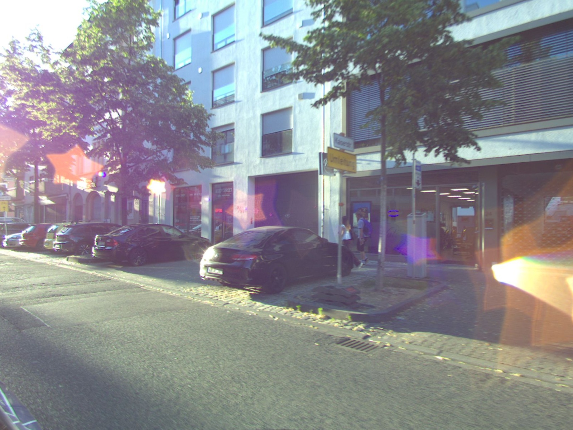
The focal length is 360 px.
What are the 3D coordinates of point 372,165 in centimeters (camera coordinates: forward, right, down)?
(1267, 306, -170)

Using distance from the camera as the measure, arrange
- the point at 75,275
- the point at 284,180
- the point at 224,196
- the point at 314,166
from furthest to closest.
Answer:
1. the point at 224,196
2. the point at 284,180
3. the point at 314,166
4. the point at 75,275

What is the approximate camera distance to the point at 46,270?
11.5 m

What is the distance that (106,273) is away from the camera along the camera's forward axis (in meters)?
11.0

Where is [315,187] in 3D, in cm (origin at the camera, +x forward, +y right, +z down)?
(1501, 123, -114)

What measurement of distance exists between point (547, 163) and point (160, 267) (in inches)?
486

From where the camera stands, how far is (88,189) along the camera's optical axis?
29.2 metres

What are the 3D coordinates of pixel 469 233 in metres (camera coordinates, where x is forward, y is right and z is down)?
(22.06, 11.25, 1.08)

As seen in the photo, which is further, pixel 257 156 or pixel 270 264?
pixel 257 156

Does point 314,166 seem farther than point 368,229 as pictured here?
Yes

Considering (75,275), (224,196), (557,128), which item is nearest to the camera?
(557,128)

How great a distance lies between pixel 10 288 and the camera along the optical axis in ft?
26.4

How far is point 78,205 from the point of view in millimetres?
31497

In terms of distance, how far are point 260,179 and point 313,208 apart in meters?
3.53

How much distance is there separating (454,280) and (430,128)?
4.12m

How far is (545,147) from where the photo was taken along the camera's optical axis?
31.1 ft

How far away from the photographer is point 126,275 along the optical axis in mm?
10580

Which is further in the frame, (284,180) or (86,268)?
(284,180)

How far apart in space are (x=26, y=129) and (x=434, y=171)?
72.8 ft

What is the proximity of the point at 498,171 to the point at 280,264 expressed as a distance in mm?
7443

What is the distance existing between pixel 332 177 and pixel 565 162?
7.07 metres

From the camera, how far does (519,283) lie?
27.6ft

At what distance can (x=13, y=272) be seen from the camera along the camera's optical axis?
1094cm
